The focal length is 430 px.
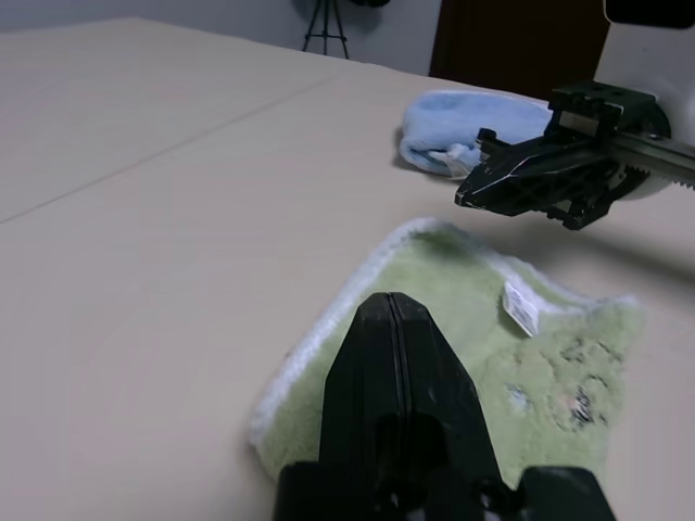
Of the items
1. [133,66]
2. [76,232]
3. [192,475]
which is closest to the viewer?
[192,475]

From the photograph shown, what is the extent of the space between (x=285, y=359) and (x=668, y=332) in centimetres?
24.4

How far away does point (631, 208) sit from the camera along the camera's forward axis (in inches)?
15.33

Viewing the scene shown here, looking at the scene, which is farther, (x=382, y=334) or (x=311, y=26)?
(x=311, y=26)

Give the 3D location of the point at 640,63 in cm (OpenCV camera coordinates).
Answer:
(15.1, -10.4, 22.0)

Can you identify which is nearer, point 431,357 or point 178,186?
point 431,357

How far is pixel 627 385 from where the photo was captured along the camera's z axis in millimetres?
238

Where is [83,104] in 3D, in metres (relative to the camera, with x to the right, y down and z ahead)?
(-0.309, -0.185, 0.492)

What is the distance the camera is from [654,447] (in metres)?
0.211

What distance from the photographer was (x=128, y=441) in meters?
0.191

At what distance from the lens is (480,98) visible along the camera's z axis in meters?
0.463

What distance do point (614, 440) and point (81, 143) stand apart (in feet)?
1.597

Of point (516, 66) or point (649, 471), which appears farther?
point (516, 66)

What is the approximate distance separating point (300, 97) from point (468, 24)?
174.2 cm

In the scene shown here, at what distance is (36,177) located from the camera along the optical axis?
0.358m

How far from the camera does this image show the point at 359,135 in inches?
18.49

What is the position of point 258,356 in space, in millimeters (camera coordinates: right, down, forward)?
(-49, 51, 233)

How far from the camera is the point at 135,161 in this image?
1.286 feet

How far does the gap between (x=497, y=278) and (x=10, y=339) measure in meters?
0.272

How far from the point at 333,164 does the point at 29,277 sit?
0.258m

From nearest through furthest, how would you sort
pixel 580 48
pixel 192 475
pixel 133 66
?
1. pixel 192 475
2. pixel 133 66
3. pixel 580 48

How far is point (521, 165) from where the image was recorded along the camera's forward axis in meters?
0.204

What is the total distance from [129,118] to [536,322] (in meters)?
0.459
